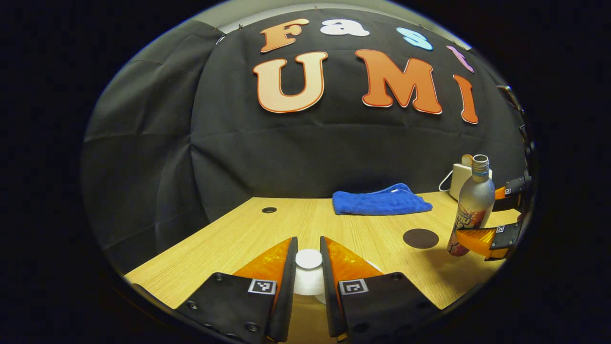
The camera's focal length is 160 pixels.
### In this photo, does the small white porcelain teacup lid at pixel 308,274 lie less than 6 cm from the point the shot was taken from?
No

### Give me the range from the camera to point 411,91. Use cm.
About 39.5 cm

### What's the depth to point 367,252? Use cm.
About 26.2 cm

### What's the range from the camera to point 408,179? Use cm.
About 53.9 cm

